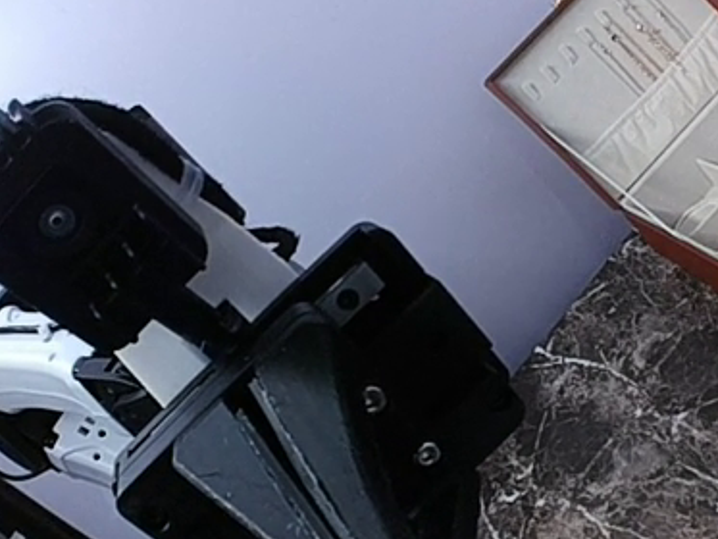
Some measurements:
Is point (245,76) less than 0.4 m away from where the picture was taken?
No.
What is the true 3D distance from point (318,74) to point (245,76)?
I get 70 mm.
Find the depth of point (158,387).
Estimated at 174 mm.
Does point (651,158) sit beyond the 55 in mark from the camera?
No.
